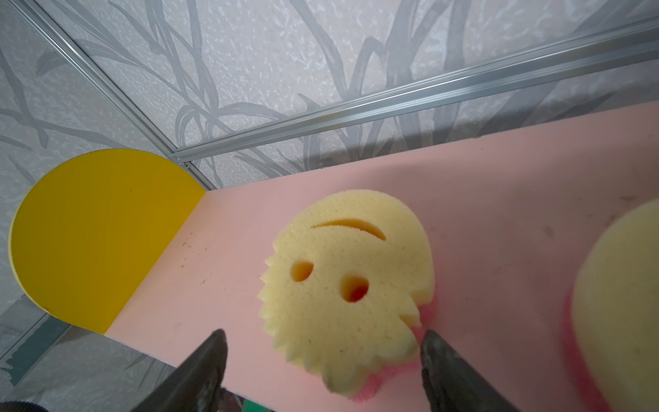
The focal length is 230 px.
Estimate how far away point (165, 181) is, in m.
0.32
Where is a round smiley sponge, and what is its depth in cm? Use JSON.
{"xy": [349, 271], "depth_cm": 11.0}
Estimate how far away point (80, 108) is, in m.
0.57
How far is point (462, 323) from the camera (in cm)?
11.9
